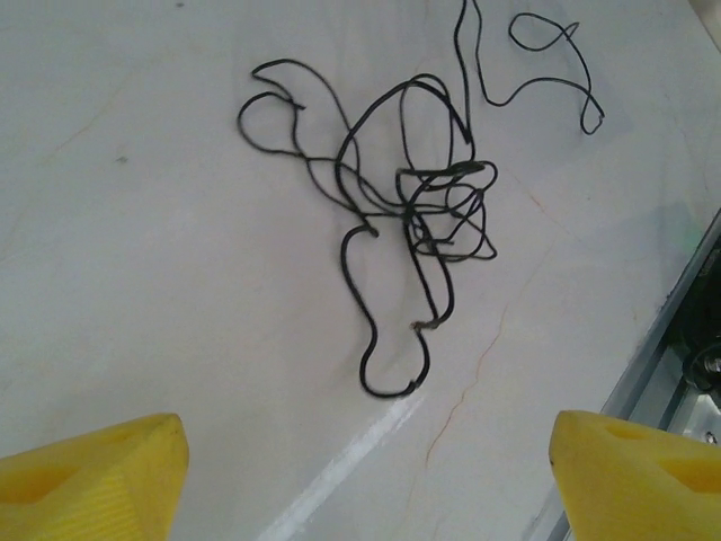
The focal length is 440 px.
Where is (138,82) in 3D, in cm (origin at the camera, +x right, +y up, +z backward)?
(-9.0, 7.6, -17.7)

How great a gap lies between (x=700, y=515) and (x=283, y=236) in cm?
16.1

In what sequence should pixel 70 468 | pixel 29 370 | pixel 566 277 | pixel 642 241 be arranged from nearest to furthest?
pixel 70 468 → pixel 29 370 → pixel 566 277 → pixel 642 241

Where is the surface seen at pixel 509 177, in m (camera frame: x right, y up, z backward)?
(0.091, 0.056, -0.270)

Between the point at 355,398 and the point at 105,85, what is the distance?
160mm

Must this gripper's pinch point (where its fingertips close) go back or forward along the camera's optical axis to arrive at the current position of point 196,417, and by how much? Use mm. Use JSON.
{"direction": "forward", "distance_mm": 63}

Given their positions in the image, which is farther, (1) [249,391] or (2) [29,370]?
(1) [249,391]

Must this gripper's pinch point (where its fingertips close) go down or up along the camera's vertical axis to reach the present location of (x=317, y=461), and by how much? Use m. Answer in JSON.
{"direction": "down", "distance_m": 0.040}

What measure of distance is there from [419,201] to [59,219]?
15.7cm

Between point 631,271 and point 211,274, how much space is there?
28.1cm

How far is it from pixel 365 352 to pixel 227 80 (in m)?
0.135

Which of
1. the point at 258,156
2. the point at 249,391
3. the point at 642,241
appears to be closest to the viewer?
the point at 249,391

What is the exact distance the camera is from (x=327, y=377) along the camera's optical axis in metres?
0.183

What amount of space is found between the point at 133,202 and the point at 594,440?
0.164m

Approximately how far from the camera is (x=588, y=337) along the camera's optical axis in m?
0.266

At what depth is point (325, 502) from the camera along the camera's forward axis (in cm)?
16.9

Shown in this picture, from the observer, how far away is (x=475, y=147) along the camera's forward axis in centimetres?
26.3

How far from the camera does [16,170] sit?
0.492 feet

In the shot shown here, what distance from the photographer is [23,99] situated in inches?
6.16

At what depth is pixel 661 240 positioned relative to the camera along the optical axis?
0.336 m

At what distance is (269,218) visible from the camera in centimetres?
18.9

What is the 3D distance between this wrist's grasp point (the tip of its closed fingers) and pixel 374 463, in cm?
10.0

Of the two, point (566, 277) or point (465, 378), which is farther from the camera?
point (566, 277)

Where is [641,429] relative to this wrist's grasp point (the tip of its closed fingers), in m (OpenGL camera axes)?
(0.050, 0.006, 0.013)

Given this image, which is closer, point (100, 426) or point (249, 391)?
point (100, 426)

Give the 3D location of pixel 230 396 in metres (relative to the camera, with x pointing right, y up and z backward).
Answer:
(-0.048, -0.047, -0.163)

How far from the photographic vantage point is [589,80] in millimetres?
346
